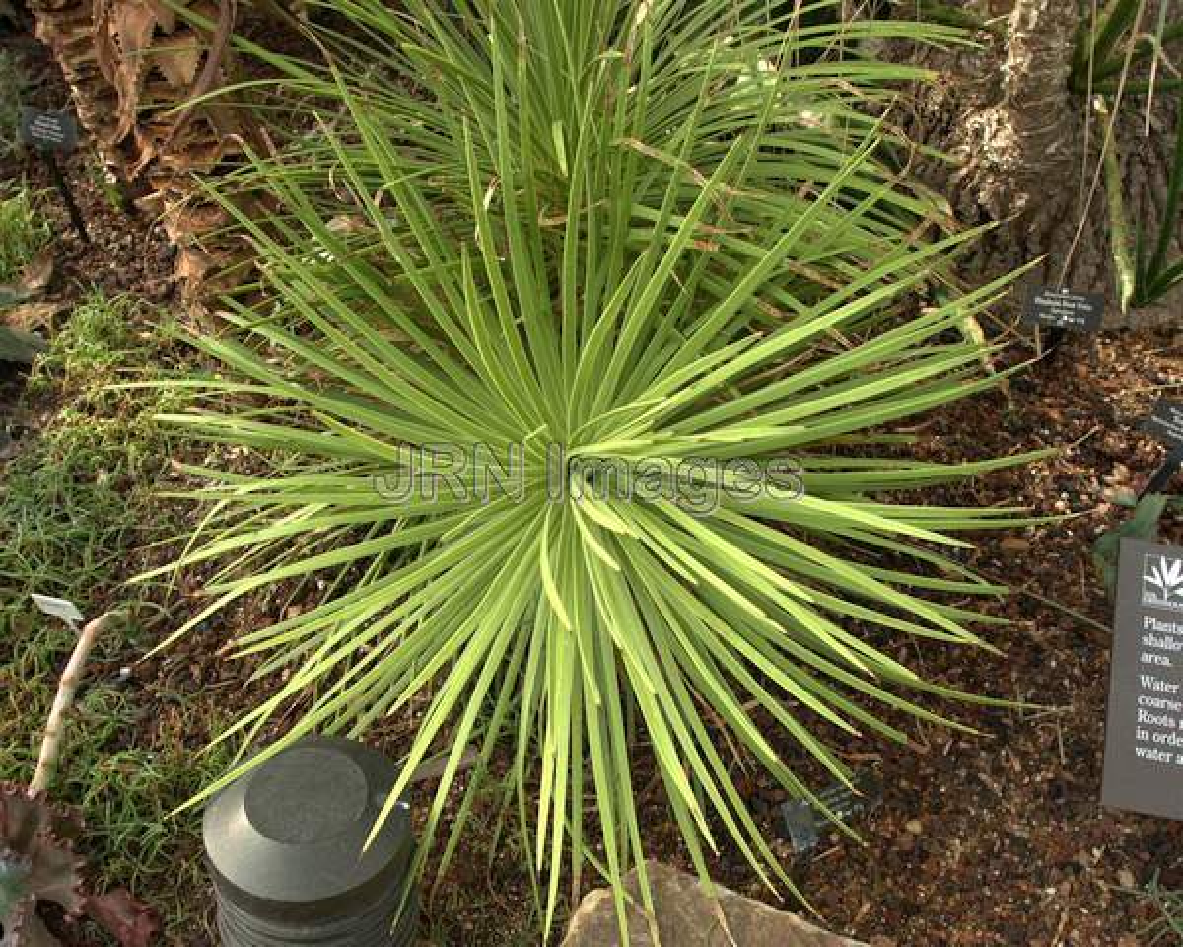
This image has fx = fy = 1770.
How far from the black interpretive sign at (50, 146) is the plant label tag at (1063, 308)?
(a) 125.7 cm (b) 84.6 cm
(a)
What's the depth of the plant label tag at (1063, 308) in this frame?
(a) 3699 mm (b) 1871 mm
(b)
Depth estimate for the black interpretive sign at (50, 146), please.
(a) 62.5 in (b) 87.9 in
(b)
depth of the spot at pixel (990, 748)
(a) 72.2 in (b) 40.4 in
(a)
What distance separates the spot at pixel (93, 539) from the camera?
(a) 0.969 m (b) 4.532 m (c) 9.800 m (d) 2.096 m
(d)
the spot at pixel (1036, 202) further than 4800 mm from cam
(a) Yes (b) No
(b)
